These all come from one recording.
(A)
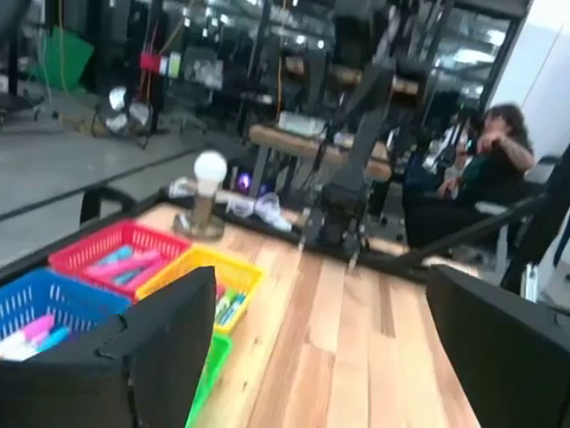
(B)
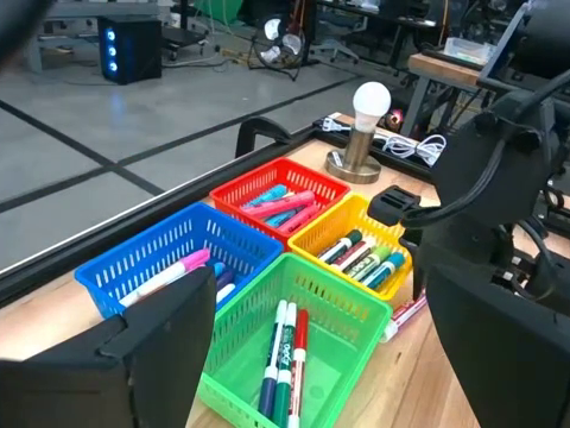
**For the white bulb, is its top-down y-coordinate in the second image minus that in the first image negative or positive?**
negative

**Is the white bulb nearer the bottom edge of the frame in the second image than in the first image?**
no

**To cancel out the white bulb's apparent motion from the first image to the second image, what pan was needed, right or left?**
right

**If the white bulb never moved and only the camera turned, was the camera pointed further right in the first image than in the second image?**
yes

